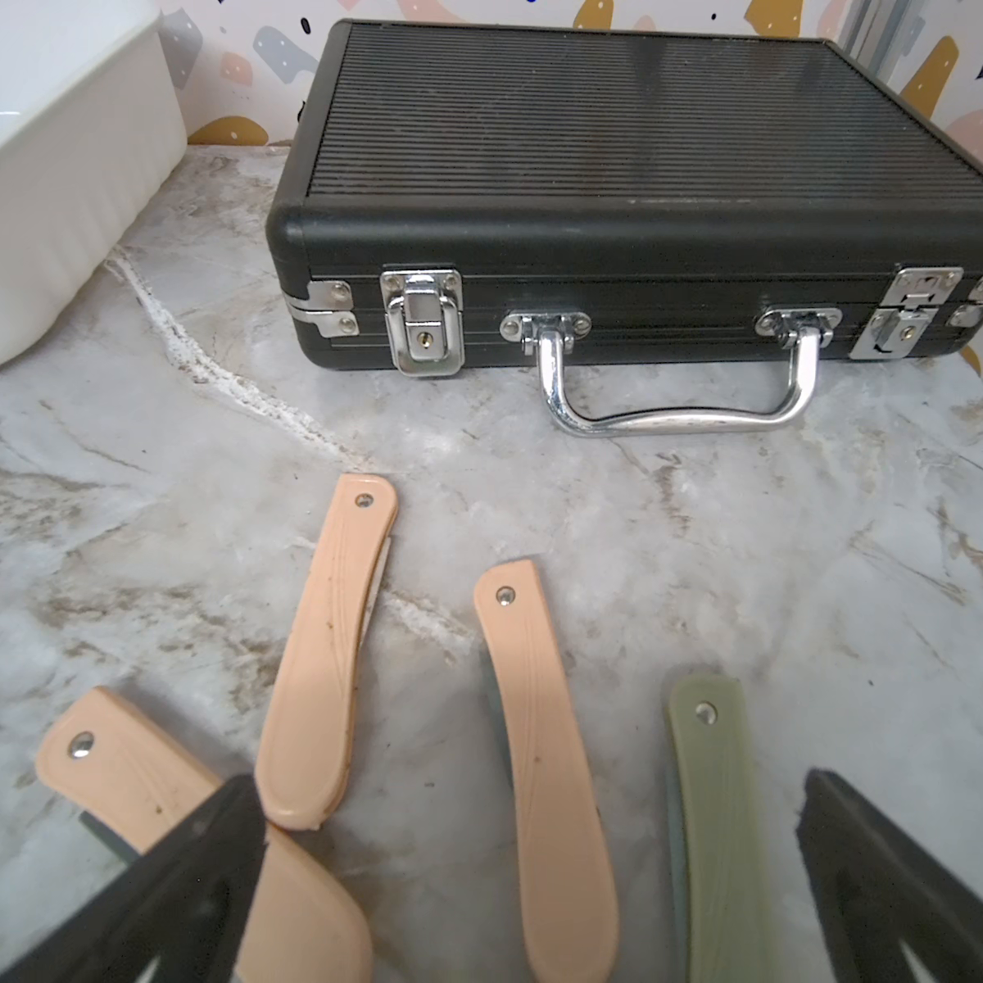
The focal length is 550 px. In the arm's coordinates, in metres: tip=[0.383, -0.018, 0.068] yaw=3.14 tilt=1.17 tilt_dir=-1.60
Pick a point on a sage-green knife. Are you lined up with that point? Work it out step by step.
Sage-green knife: at (708, 833)
Going straight down, the gripper lands at: (528, 854)
Offset right in the image: about 0.044 m
Offset up in the image: about 0.005 m
Image right, in the arm's axes = (cos(yaw), sin(yaw)) = (cos(3.14), sin(3.14)) = (-1.000, 0.002)
Image up, in the arm's axes = (-sin(yaw), cos(yaw)) = (-0.002, -1.000)
Move = offset right * image right + offset up * image up = 0.044 * (-1.000, 0.002) + 0.005 * (-0.002, -1.000) = (-0.044, -0.005) m
New position = tip + move = (0.383, -0.018) + (-0.044, -0.005) = (0.339, -0.023) m
Length of the move = sqrt((-0.044)^2 + (-0.005)^2) = 0.044 m
Lined up (within 0.02 m)? 0.044 >= 0.02, so no
